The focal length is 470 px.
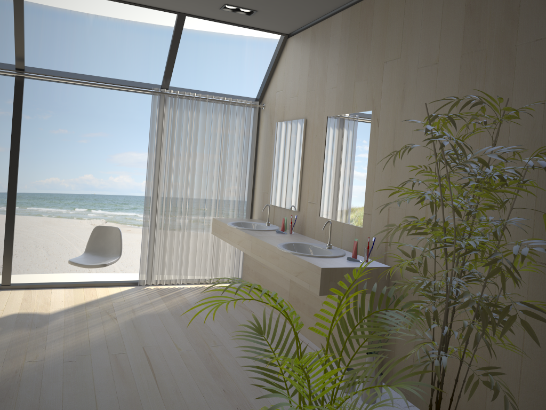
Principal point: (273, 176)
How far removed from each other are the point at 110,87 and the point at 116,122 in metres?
10.4

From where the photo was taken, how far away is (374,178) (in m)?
3.39

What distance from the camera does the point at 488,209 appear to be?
1920 mm

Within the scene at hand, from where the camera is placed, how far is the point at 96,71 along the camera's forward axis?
14.3 meters

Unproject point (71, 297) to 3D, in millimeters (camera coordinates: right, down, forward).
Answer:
(-1903, 1142, 4462)

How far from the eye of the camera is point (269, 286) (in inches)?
182

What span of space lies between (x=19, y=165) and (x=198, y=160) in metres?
10.6

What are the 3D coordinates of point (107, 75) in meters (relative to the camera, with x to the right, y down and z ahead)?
(-5.06, -3.09, 14.43)

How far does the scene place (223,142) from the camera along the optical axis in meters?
5.29

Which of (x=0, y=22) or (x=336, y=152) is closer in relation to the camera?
(x=336, y=152)

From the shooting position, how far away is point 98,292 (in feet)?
15.4

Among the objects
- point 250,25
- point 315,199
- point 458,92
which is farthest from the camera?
point 250,25

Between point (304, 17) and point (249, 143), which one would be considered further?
point (249, 143)

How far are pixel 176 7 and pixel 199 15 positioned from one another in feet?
0.87

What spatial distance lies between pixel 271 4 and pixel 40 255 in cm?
1268

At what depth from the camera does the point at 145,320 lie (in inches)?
157

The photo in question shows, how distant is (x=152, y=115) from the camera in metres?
4.94

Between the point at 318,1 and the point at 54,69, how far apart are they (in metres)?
12.2

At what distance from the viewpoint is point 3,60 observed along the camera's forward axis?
13.2 meters

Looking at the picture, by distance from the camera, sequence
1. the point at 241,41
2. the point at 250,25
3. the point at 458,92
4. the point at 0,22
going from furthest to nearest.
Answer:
the point at 241,41
the point at 0,22
the point at 250,25
the point at 458,92

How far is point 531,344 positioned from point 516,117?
3.69 feet

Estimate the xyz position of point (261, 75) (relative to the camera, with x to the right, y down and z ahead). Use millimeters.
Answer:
(-373, -3289, 15375)

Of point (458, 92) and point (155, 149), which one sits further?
point (155, 149)
